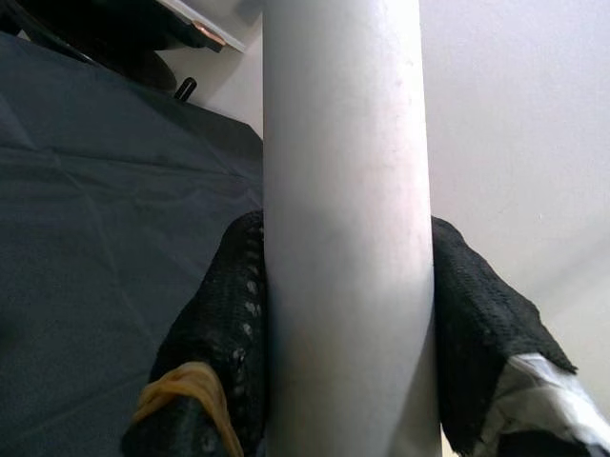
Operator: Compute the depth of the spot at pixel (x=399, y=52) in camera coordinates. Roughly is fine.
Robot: ~7 cm
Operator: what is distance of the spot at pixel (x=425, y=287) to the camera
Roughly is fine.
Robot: ~7 cm
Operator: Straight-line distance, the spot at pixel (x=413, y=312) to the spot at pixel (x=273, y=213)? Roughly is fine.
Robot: ~3 cm
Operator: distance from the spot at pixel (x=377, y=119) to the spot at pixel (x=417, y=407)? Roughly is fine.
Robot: ~5 cm
